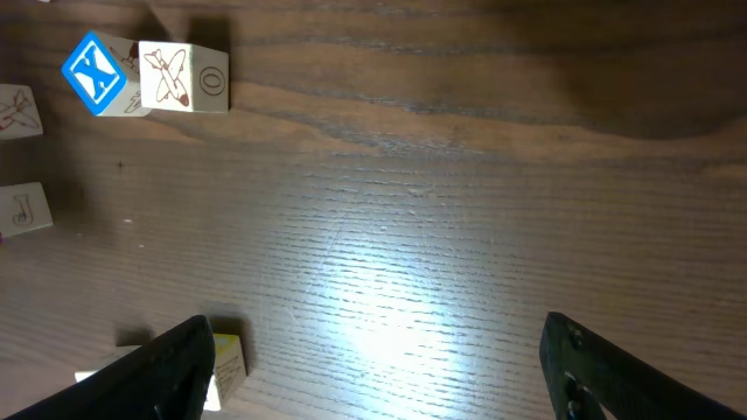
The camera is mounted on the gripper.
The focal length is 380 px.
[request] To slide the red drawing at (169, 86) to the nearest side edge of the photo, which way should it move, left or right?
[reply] left
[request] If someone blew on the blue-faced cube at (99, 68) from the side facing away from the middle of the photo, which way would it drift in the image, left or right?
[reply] right
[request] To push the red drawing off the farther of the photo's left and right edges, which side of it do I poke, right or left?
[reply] left
